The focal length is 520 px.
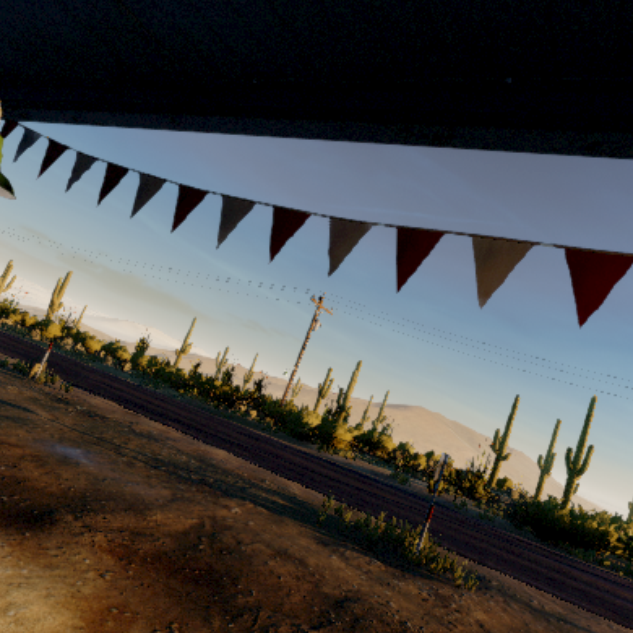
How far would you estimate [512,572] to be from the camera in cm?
968

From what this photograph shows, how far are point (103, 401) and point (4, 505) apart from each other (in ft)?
35.1

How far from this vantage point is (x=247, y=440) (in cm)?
1800

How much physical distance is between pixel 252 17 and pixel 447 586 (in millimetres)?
7440

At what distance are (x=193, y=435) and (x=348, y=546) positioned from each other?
742cm

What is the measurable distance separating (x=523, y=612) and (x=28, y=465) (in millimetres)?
7290

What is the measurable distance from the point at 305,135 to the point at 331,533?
6.81 meters

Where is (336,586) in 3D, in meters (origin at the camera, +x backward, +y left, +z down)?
(-6.03, -0.27, 3.21)

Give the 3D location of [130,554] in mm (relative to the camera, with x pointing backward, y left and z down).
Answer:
(-5229, 1798, 2356)

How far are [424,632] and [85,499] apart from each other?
430cm

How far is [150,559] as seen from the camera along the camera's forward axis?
527 cm

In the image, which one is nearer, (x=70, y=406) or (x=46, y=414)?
(x=46, y=414)

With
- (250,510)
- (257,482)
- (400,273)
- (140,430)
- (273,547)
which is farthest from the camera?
(140,430)

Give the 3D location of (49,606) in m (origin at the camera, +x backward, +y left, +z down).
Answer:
(-3.87, 1.90, 2.10)

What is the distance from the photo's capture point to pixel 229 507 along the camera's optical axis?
8085 millimetres

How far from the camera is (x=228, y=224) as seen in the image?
391cm

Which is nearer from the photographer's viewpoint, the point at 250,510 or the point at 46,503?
the point at 46,503

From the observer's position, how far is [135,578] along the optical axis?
186 inches

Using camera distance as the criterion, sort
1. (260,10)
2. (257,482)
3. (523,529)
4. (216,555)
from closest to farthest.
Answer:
(260,10) → (216,555) → (257,482) → (523,529)

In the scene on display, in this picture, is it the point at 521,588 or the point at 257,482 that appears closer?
the point at 521,588

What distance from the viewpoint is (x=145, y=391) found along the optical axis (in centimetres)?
2468

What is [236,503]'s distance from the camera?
8.45 metres

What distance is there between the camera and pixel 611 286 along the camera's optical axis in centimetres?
241
